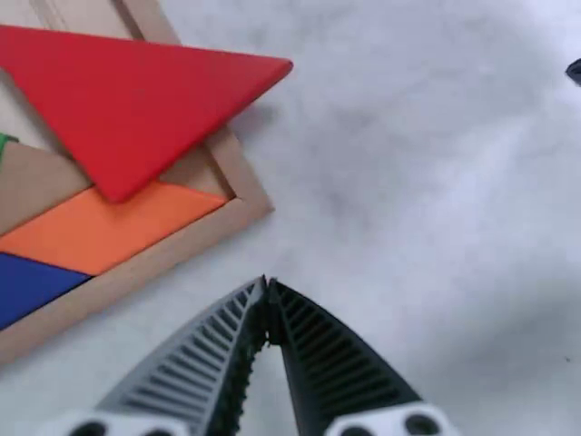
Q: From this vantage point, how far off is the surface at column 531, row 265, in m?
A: 0.161 meters
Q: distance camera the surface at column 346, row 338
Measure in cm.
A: 10.3 centimeters
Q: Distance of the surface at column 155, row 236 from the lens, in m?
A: 0.139 meters
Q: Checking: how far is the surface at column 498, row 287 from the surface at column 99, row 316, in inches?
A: 6.0 inches
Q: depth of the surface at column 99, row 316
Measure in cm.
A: 15.2 centimeters
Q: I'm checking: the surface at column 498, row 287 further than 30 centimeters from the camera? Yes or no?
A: no
